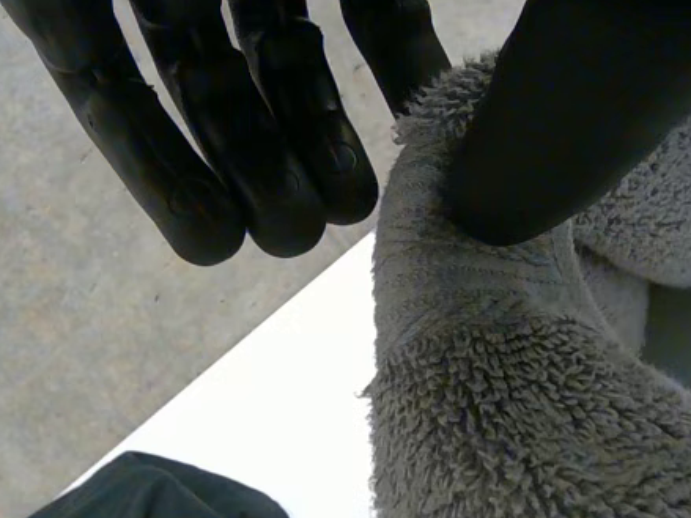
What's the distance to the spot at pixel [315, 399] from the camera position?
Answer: 20.6 in
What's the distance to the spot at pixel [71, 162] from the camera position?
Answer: 25.1 in
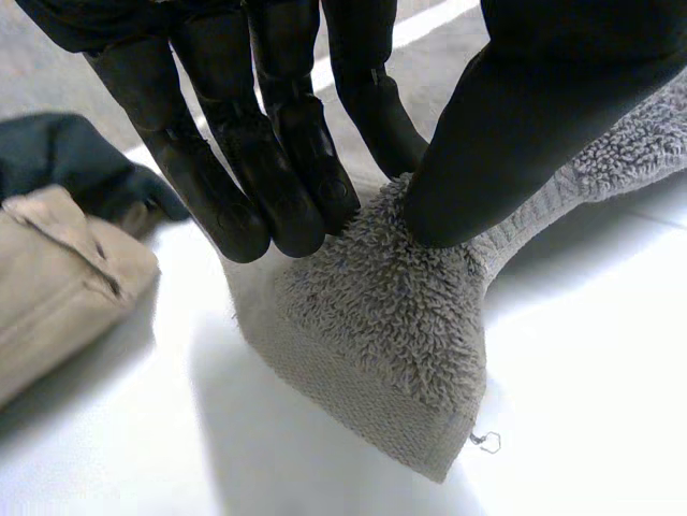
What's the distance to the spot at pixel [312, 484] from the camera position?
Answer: 5.5 in
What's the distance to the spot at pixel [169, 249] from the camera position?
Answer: 11.2 in
